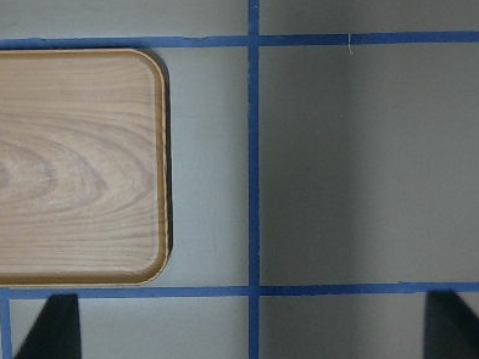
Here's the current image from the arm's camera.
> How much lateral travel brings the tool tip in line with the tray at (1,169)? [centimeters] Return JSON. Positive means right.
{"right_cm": -20.2}
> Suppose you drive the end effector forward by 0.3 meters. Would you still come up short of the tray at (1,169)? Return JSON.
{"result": true}
